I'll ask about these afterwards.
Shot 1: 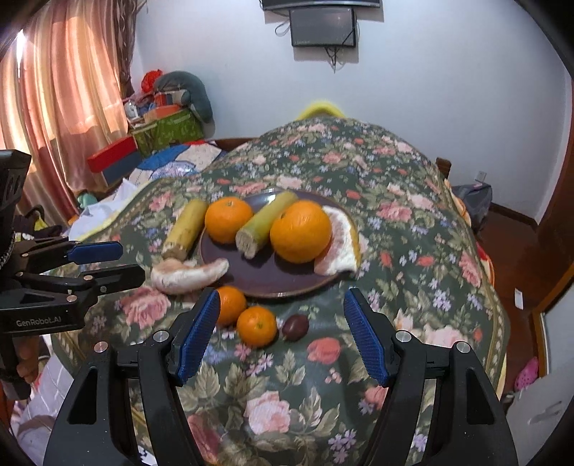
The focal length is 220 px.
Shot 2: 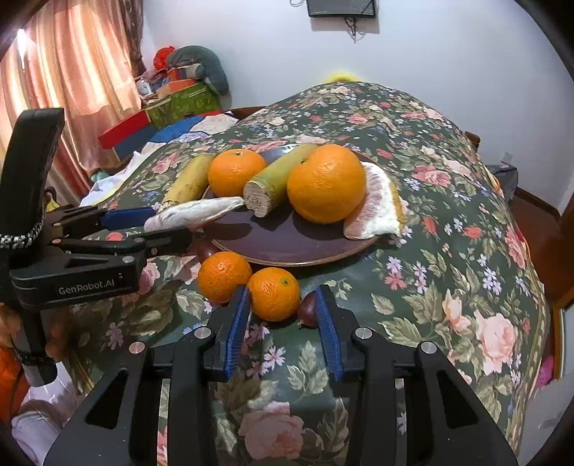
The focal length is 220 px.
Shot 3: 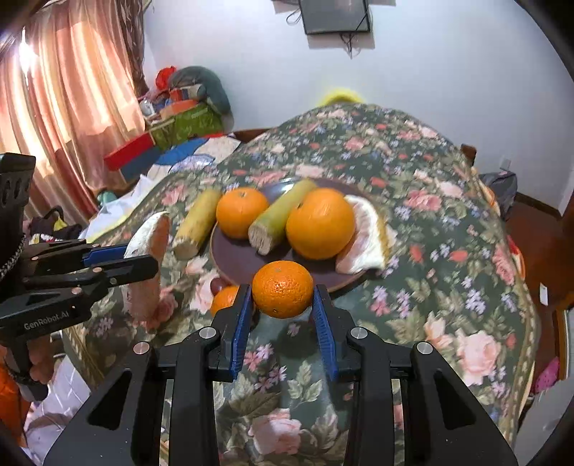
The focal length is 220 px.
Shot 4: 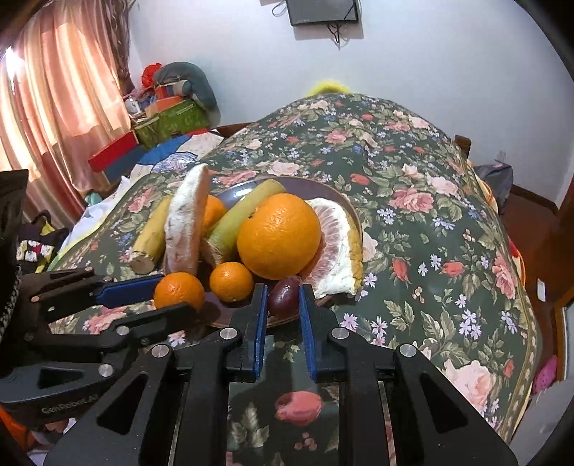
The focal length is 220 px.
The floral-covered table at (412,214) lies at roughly 22.5 centimetres from the camera.
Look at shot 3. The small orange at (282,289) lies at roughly 10.6 centimetres from the camera.
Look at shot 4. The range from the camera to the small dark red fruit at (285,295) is 12.0 centimetres.
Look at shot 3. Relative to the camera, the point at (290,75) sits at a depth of 119.8 centimetres.
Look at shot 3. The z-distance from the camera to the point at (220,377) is 6.4 centimetres.
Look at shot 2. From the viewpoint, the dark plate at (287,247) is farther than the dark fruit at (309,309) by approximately 5.6 centimetres.
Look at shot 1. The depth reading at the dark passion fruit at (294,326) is 17.6 centimetres.
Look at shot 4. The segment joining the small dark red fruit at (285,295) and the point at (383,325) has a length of 8.1 centimetres.
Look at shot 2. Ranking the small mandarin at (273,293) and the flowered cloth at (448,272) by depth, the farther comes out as the flowered cloth.
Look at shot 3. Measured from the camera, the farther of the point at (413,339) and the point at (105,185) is the point at (105,185).
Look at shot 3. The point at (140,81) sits 132.7 centimetres from the camera.
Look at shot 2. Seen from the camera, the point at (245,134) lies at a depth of 40.6 centimetres.
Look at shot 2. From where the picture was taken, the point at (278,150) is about 27.5 centimetres away.
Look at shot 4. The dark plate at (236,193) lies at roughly 27.1 centimetres from the camera.
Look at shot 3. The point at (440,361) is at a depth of 5.4 centimetres.
